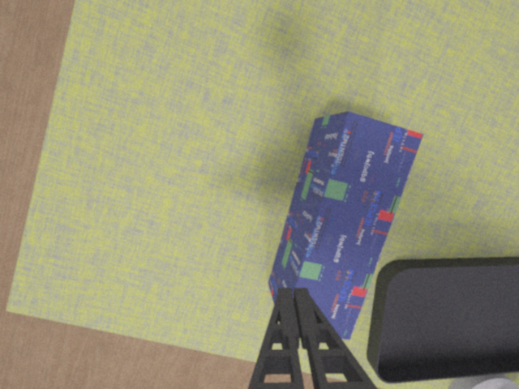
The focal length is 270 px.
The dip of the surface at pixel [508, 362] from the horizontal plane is 88°.
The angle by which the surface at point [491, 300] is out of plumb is 90°.
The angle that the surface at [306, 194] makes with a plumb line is 0°.
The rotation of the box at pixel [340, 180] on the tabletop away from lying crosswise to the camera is 75°.
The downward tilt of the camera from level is 76°.
